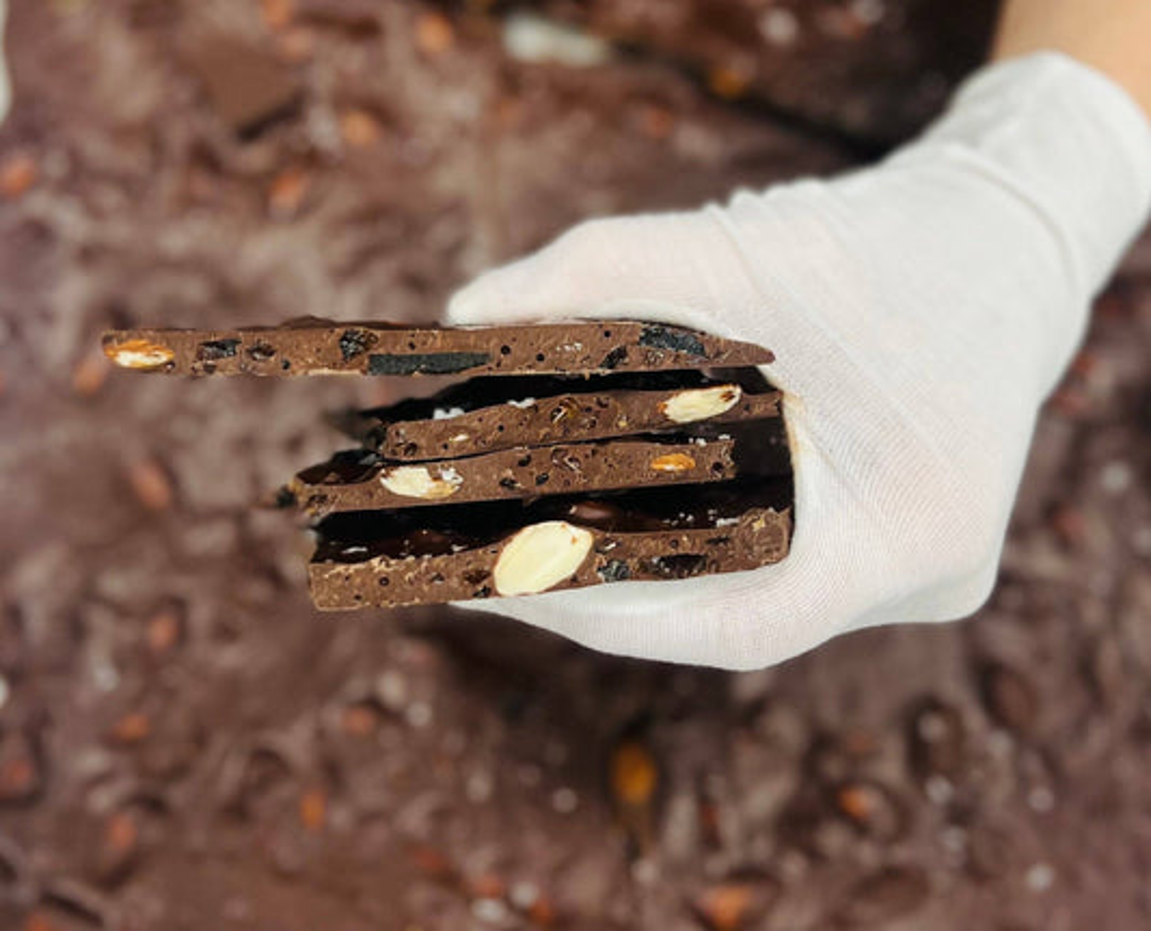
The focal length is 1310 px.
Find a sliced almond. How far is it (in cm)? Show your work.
Pixel: (540, 558)
Endpoints: (493, 582), (590, 532)
Size in pixels = sqrt((590 - 493)^2 + (582 - 532)^2) = 109 px
Real size ≈ 2.3 cm
Distance from the camera = focal length * real size / size in pixels = 1310 * 2.3 / 109 = 27.6 cm
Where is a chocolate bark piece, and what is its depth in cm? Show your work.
Pixel: (428, 351)
Endpoints: (104, 351), (765, 351)
Size in pixels = 765 - 104 = 661 px
Real size ≈ 13.4 cm
Distance from the camera = focal length * real size / size in pixels = 1310 * 13.4 / 661 = 26.6 cm
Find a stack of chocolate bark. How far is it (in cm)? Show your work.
Pixel: (519, 454)
Endpoints: (104, 351), (784, 480)
Size in pixels = sqrt((784 - 104)^2 + (480 - 351)^2) = 692 px
Real size ≈ 14.7 cm
Distance from the camera = focal length * real size / size in pixels = 1310 * 14.7 / 692 = 27.8 cm
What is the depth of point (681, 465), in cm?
28.4
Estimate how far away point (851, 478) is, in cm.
31.3
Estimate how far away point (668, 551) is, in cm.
28.2
